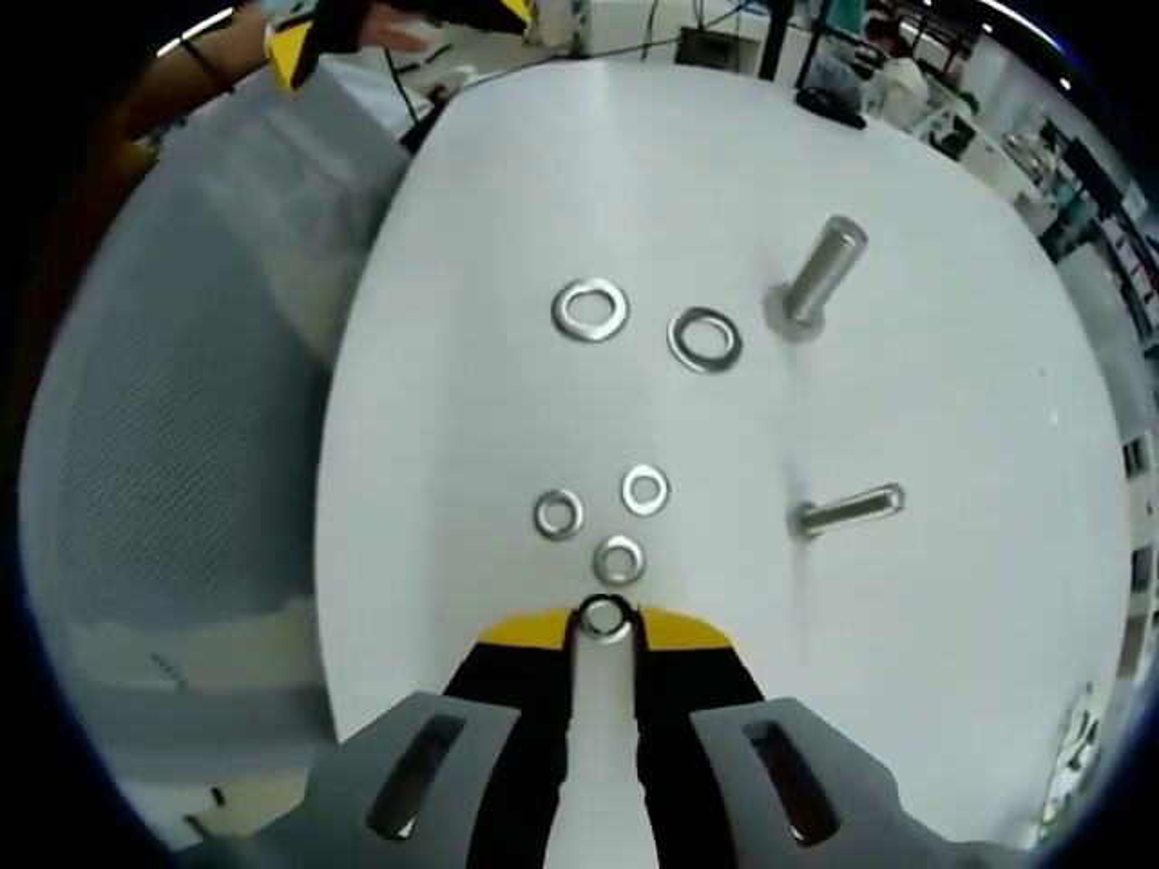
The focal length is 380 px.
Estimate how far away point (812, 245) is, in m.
0.197
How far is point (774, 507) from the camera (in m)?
0.147
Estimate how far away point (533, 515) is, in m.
0.149
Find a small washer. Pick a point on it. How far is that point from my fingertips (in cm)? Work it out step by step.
Where the fingertips would meet: at (603, 617), depth ≈ 12.5 cm
Small washer: at (553, 498), depth ≈ 15.0 cm
Forward = object depth − fingertip depth = 15.0 − 12.5 = 2.5 cm
Right of the fingertips ≈ -2.0 cm
Down from the fingertips ≈ -3.9 cm
Straight-line distance = √(forward² + right² + down²) = √(2.5² + (-2.0)² + (-3.9)²) = 5.0 cm
